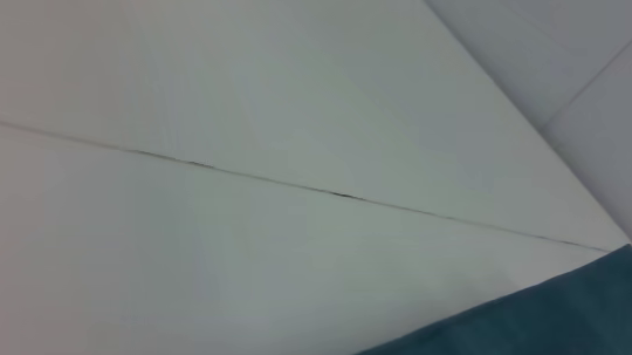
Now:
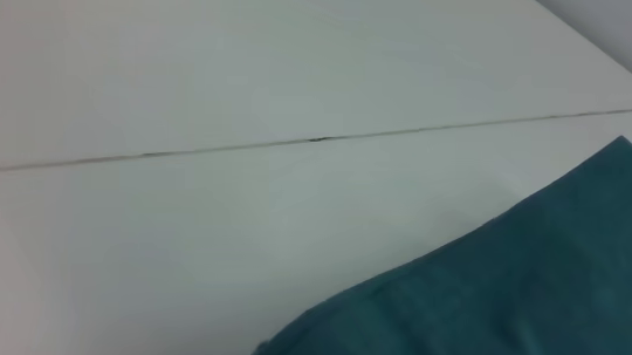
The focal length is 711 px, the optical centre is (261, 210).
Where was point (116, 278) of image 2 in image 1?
[156, 260]
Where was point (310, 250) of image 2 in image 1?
[324, 287]
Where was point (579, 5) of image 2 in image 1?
[577, 148]
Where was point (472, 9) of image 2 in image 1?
[484, 125]
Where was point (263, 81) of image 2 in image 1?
[302, 131]
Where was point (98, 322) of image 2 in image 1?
[137, 294]
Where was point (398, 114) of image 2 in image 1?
[412, 194]
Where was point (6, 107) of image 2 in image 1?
[82, 87]
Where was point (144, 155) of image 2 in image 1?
[192, 163]
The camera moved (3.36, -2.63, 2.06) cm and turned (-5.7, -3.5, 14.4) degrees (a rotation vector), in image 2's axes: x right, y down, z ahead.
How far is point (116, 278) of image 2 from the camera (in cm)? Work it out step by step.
Same point in image 1: (156, 260)
Lens distortion: small
Without the rotation = (156, 260) rotated by (5.7, 3.5, -14.4) degrees = (207, 209)
Shift in x = 207 − 116 = 91 px
Pixels from centre = 207 − 261 = -54 px
Depth = (focal length × move right − pixels from centre × move ahead) ÷ shift = (711 × 3.36 − (-54) × 2.06) ÷ 91 = (2388.96 − (-111.24)) ÷ 91 = 2500.2 ÷ 91 = 27.5 cm
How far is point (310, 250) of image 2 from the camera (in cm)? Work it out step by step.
Same point in image 1: (324, 287)
Lens distortion: small
Without the rotation = (324, 287) rotated by (5.7, 3.5, -14.4) degrees = (376, 193)
Shift in x = 376 − 310 = 66 px
Pixels from centre = 376 − 261 = 115 px
Depth = (focal length × move right − pixels from centre × move ahead) ÷ shift = (711 × 3.36 − 115 × 2.06) ÷ 66 = (2388.96 − 236.9) ÷ 66 = 2152.06 ÷ 66 = 32.6 cm
